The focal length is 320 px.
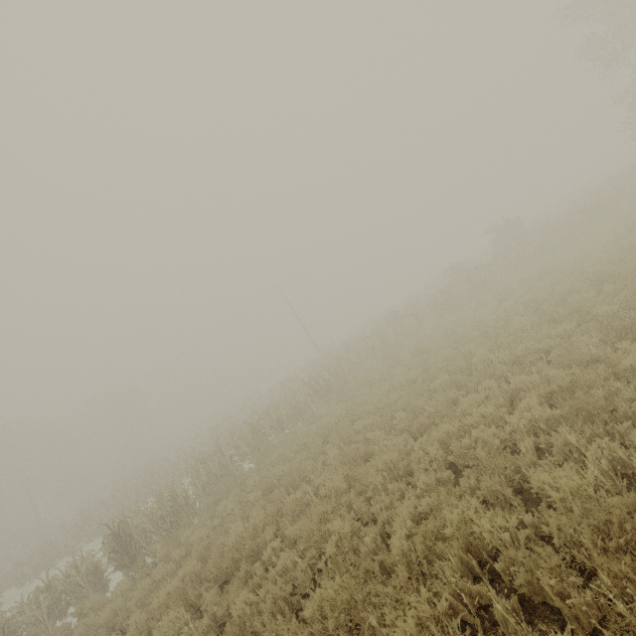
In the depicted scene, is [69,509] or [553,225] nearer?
[553,225]

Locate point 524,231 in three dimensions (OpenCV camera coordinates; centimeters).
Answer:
(1688, -712, 2603)

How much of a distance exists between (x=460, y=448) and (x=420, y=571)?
2.37 metres

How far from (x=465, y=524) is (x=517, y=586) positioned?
2.54 feet

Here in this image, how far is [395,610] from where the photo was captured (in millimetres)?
4133

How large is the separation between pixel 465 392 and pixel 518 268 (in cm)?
1571

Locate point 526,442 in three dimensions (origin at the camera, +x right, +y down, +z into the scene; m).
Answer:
(3.42, 2.05, 5.22)

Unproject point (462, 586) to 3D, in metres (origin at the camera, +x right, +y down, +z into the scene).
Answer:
(1.68, 3.13, 3.70)

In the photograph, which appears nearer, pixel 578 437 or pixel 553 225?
pixel 578 437

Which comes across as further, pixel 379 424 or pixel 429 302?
pixel 429 302

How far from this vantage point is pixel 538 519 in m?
4.01

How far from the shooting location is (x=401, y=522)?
16.6 feet

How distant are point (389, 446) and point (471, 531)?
3.22m

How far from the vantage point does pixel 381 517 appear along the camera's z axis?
5781mm

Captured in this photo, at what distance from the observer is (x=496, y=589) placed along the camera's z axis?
3.73 metres

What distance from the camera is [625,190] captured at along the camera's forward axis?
2033 cm

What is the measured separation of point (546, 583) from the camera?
3.17 metres

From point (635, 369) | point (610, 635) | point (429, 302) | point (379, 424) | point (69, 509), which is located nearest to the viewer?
point (610, 635)

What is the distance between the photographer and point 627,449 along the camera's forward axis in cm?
406

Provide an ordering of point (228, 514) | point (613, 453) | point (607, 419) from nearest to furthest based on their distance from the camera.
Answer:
point (613, 453) → point (607, 419) → point (228, 514)
